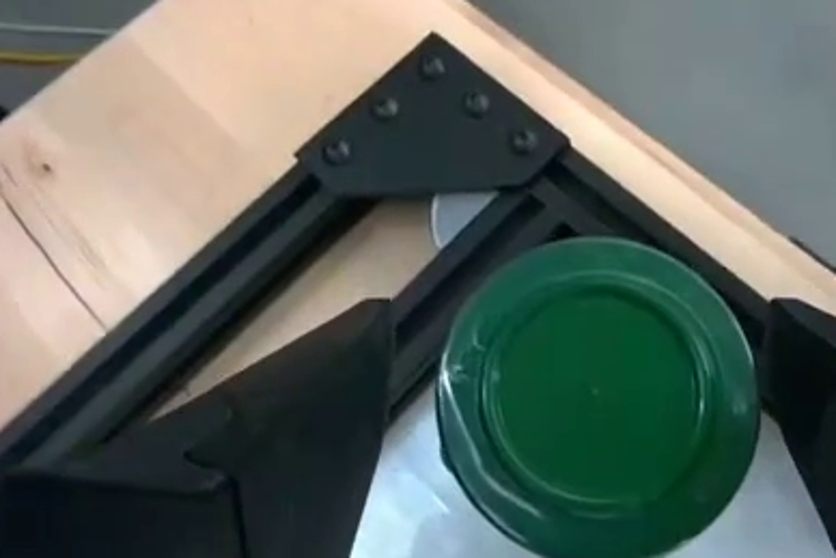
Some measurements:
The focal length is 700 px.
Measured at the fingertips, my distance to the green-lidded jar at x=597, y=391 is 14 mm.
